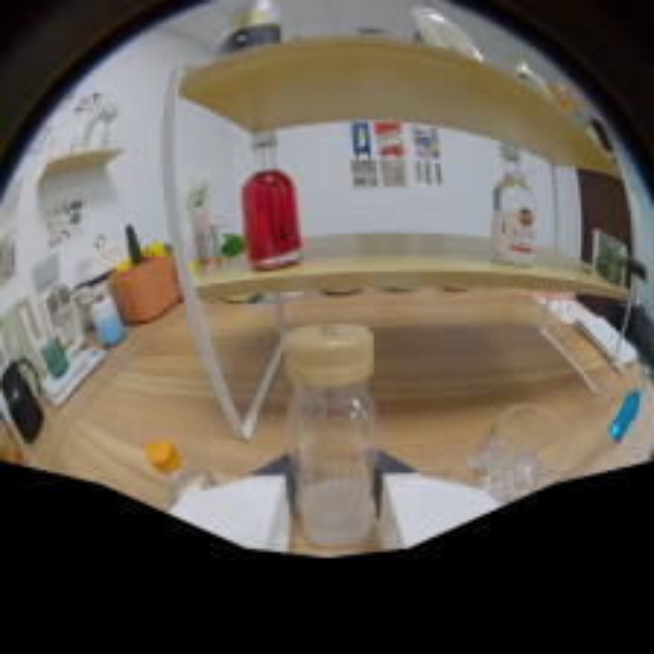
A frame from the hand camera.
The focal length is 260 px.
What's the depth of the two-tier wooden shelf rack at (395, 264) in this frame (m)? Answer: 0.155
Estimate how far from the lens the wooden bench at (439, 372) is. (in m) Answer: 0.301
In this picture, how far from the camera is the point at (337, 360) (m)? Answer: 0.085
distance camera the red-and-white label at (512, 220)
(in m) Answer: 0.133
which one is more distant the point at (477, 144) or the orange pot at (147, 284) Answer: point at (477, 144)
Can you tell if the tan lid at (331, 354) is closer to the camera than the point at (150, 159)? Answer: yes
